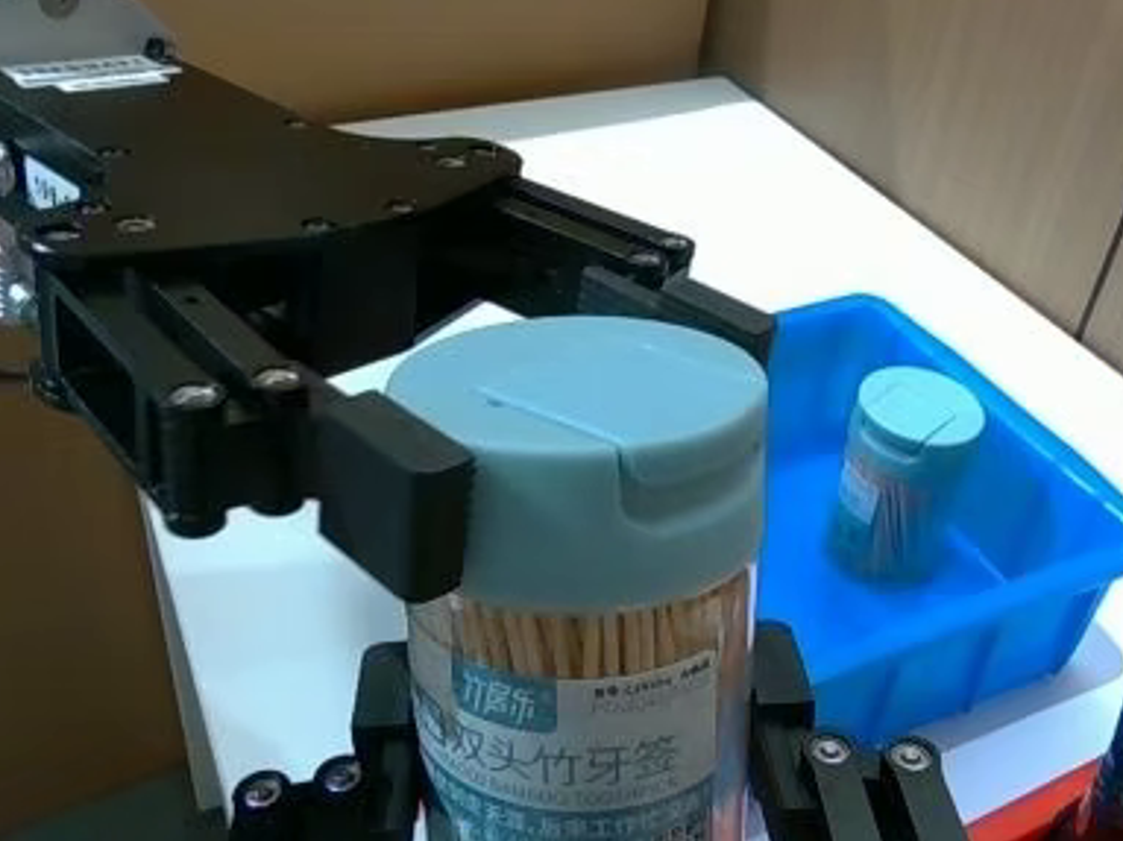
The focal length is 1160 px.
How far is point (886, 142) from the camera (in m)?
0.758
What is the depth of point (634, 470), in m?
0.121
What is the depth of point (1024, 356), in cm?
63.1
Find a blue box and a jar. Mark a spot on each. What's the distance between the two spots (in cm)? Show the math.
Blue box: at (1042, 534), depth ≈ 46.0 cm
Jar: at (579, 672), depth ≈ 12.7 cm
Offset across the image ≈ 19.9 cm
Depth offset = 46.0 - 12.7 = 33.3 cm
Distance = √(offset across the image² + depth offset²) = √(19.9² + 33.3²) = 38.8 cm
